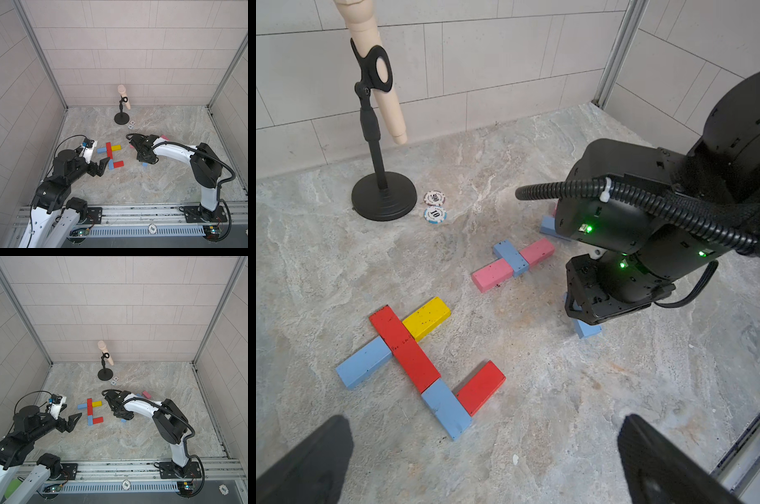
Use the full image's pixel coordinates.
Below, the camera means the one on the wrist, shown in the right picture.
Moving straight along its axis, the tool tip reaches the level of the pink-and-blue cross at (514, 261) after 34.1 cm.
To line the gripper up with the pink-and-blue cross at (514, 261), it needs to move 4.4 cm right.
